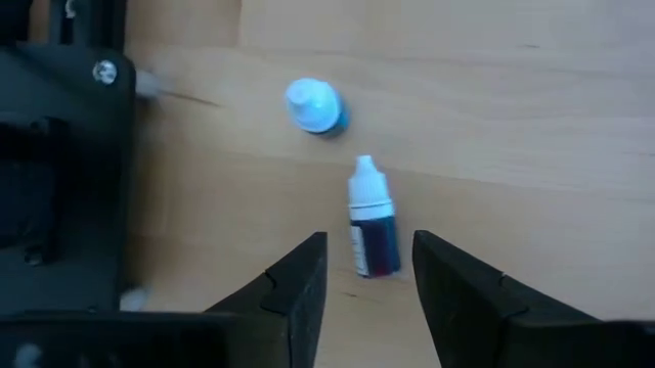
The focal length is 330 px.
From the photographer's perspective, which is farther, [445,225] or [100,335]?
[445,225]

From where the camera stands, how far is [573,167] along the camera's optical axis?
0.425 feet

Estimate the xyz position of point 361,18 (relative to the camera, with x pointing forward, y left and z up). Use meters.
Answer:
(0.139, -0.013, 0.071)

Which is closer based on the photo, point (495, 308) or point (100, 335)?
point (100, 335)

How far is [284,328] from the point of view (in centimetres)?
5.4

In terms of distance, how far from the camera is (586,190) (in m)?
0.130

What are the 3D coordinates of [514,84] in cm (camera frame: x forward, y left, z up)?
(13.1, -7.3, 4.1)

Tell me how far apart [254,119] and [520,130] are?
0.367 feet

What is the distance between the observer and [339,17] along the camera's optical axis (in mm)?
140

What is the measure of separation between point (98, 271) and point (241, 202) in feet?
0.220

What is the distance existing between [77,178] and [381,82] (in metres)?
0.135

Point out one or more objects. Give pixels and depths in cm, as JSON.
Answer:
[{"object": "black frame rail", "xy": [61, 175], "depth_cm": 13.8}]

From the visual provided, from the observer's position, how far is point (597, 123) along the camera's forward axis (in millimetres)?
127

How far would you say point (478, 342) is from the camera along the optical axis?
6.5 cm

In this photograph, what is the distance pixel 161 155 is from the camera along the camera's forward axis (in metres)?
0.157

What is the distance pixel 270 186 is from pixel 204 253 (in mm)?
46

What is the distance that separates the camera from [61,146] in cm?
13.7

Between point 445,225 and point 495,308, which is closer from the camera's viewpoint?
point 495,308
